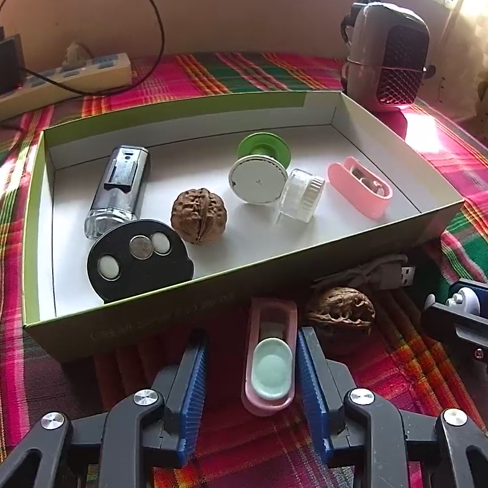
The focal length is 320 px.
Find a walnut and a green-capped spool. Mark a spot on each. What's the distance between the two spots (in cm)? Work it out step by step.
Walnut: pixel (198, 212), depth: about 14.6 cm
Green-capped spool: pixel (270, 145), depth: about 18.1 cm
Gap across the image: about 5.8 cm
Depth gap = 18.1 - 14.6 = 3.5 cm
Straight-line distance = sqrt(gap across the image^2 + depth gap^2) = sqrt(5.8^2 + 3.5^2) = 6.8 cm
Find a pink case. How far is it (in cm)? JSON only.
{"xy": [369, 203], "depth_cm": 18.6}
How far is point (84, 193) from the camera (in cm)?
17.5
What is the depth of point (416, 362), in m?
0.132
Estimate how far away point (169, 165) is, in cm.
20.0
